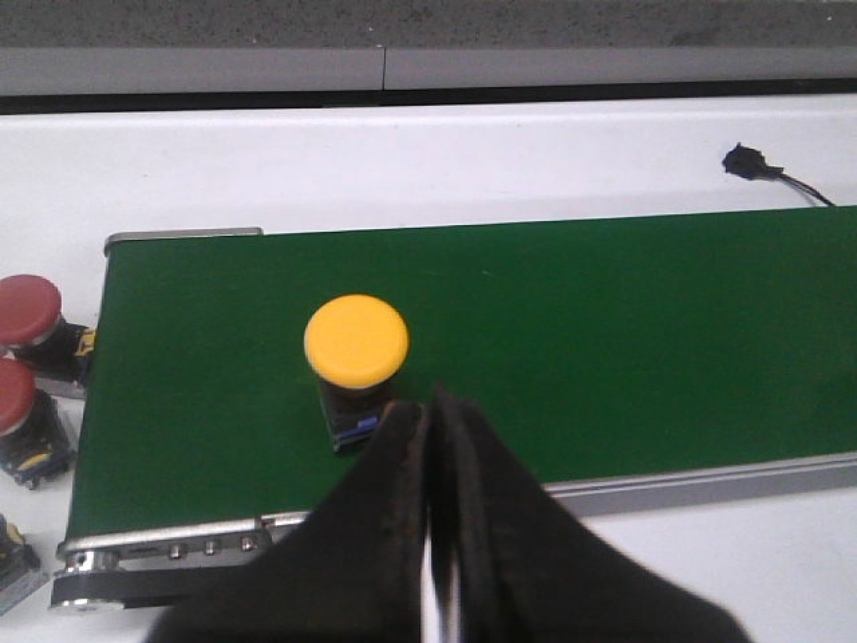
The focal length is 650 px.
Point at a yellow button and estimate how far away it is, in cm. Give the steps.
Position in the image: (355, 338)
Endpoints: (304, 342), (407, 342)
Size in pixels = 407 - 304 = 103 px
True size ≈ 3.8 cm
Depth = focal length · true size / size in pixels = 650 · 3.8 / 103 = 24.0 cm
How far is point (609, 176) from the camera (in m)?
0.49
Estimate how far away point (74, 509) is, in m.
0.27
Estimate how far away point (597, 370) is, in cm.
32.7
